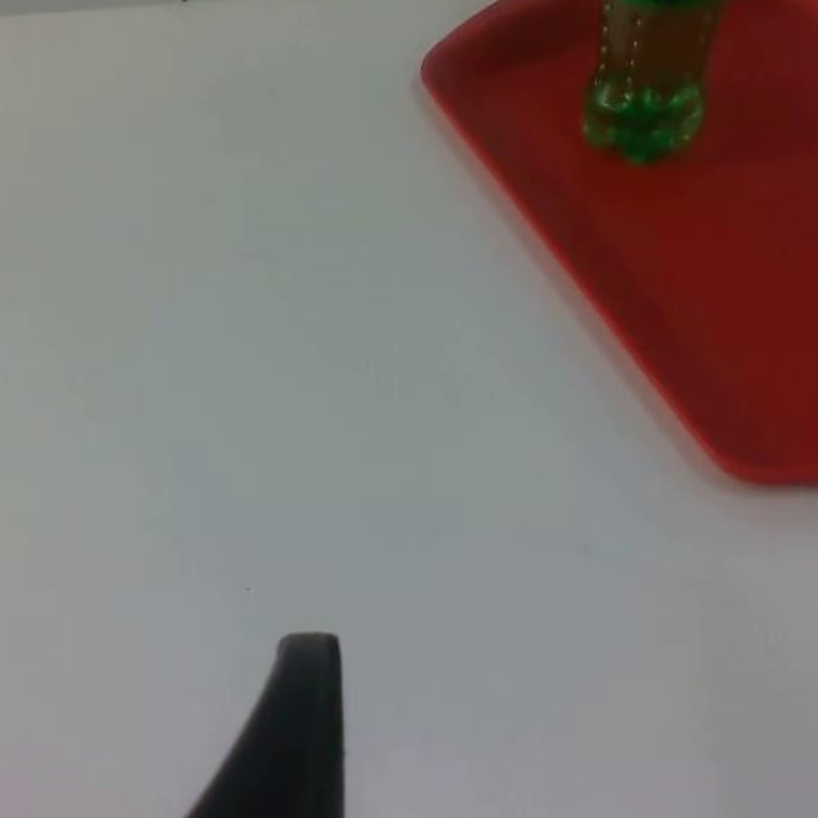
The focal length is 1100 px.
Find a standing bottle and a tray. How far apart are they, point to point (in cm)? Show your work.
Standing bottle: pixel (648, 54), depth ≈ 55.1 cm
Tray: pixel (720, 299), depth ≈ 52.9 cm
Offset in the image plane ≈ 12.6 cm
Depth offset = 55.1 − 52.9 = 2.2 cm
Total distance = √(offset in the image plane² + depth offset²) = √(12.6² + 2.2²) = 12.8 cm
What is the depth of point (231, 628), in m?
0.44
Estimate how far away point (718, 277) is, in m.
0.54
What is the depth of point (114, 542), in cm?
46.9
